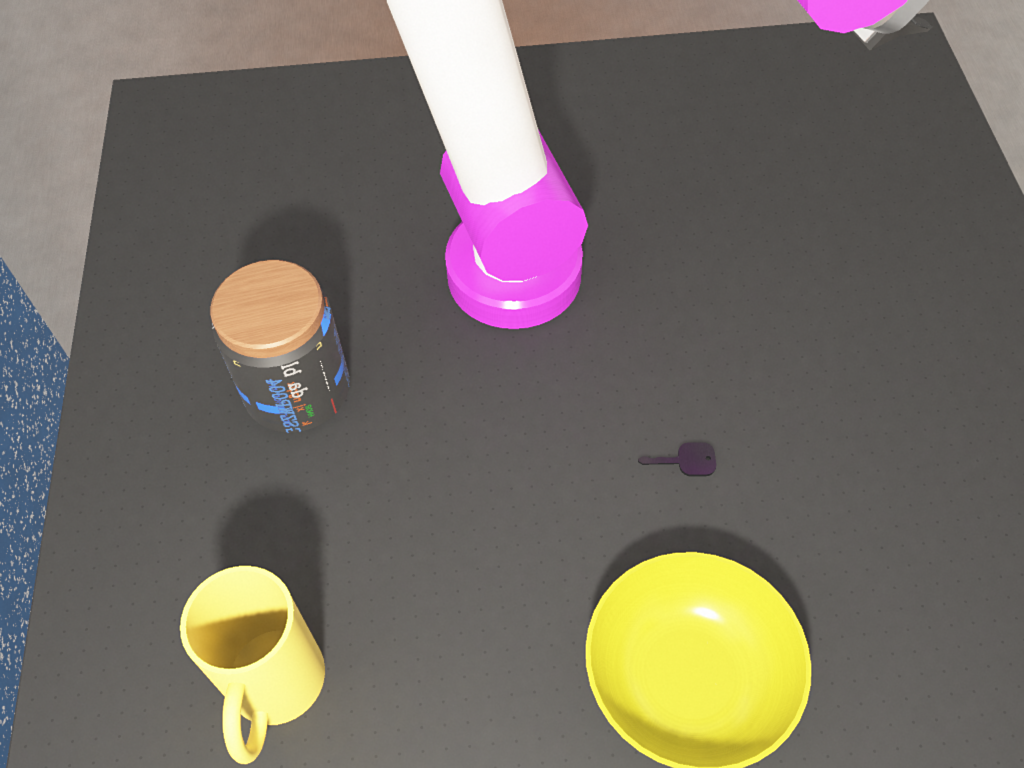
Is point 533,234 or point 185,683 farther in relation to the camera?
point 533,234

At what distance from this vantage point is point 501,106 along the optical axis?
2.234 ft

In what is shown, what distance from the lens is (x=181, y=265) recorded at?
902 millimetres

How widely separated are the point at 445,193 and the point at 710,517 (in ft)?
1.260

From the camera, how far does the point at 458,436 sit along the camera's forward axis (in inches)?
31.69

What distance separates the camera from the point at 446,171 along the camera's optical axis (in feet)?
2.652

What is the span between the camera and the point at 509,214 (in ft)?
2.454

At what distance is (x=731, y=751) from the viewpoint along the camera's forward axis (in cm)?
65.3

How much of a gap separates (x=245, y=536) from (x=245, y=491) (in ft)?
0.122

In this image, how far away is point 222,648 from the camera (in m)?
0.682

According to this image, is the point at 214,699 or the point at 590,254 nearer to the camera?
the point at 214,699

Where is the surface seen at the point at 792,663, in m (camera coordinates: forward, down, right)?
(0.675, 0.181, 0.182)

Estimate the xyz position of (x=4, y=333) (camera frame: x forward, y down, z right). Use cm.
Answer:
(123.6, -6.0, -60.4)

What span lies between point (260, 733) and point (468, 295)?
36.6cm

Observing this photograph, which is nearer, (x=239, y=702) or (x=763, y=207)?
(x=239, y=702)

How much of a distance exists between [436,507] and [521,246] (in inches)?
8.09

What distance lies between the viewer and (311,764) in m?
0.675
